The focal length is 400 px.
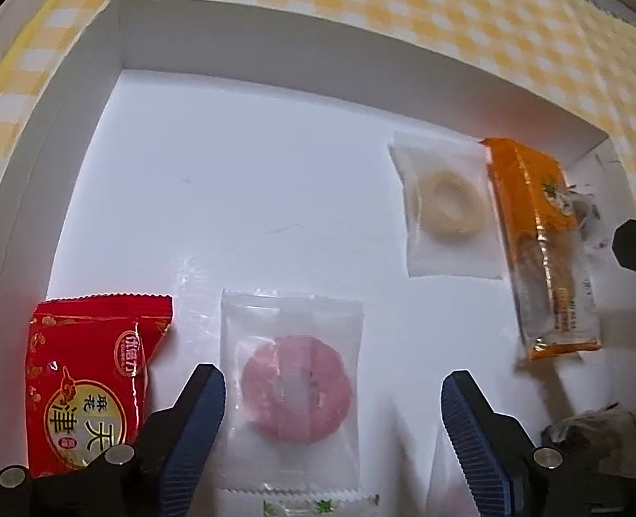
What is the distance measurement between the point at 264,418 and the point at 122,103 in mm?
150

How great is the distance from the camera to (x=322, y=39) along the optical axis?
0.16 metres

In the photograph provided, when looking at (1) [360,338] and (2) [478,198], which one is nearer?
(1) [360,338]

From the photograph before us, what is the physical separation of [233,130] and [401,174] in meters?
0.08

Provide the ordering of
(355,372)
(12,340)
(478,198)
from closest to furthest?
(12,340)
(355,372)
(478,198)

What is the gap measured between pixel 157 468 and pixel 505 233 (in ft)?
0.62

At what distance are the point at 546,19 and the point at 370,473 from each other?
1.395 feet

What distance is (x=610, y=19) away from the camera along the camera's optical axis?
0.36 metres

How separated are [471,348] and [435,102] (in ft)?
0.40

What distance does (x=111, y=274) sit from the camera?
0.14 m

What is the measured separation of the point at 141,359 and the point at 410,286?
0.371 ft

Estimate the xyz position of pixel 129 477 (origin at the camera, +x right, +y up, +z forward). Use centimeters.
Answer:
(-3.7, -4.2, 6.4)

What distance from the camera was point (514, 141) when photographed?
195mm

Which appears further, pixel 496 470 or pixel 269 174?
pixel 269 174

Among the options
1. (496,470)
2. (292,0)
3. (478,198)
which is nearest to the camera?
(496,470)

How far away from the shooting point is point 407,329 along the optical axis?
166 millimetres

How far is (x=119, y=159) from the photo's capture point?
15.7cm

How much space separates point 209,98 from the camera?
6.88 inches

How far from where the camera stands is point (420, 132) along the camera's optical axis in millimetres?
202

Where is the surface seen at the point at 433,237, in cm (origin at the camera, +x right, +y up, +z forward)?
(5.3, 1.0, 18.3)

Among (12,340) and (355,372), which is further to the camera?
(355,372)

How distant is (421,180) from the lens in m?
0.19

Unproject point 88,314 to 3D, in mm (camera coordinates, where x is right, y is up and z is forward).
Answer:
(-80, -19, 126)
